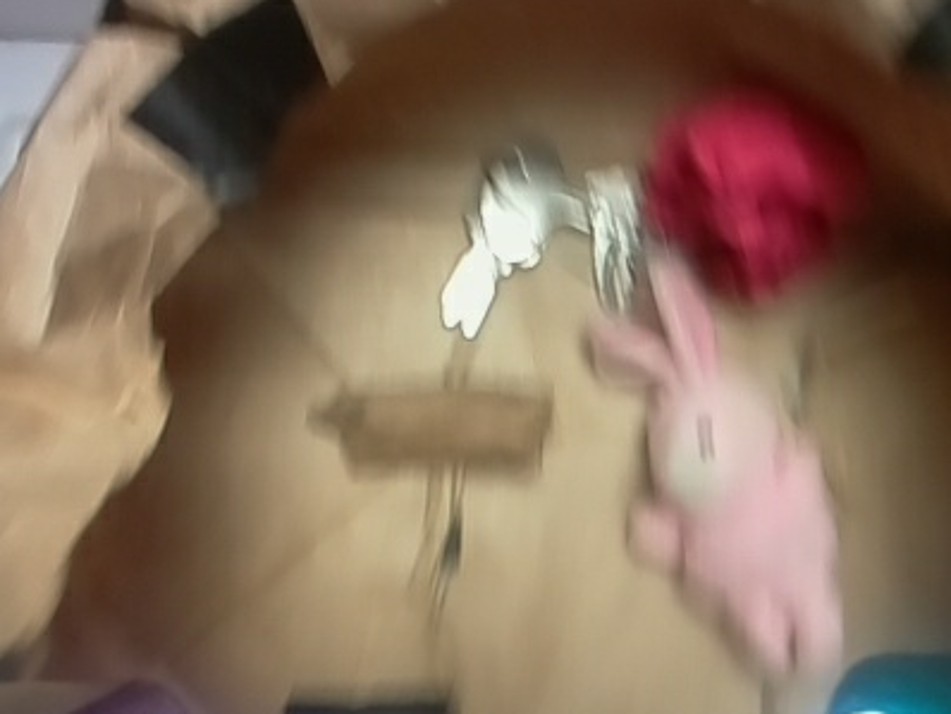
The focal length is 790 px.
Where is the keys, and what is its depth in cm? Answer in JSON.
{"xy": [519, 228], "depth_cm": 23.0}
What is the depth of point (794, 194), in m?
0.21
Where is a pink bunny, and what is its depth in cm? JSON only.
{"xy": [737, 481], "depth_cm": 21.3}
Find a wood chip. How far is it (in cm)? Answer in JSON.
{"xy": [443, 426], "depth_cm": 22.7}
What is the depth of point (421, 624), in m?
0.23
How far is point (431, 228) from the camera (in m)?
0.23
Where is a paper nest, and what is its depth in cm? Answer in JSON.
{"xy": [29, 423], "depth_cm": 12.8}
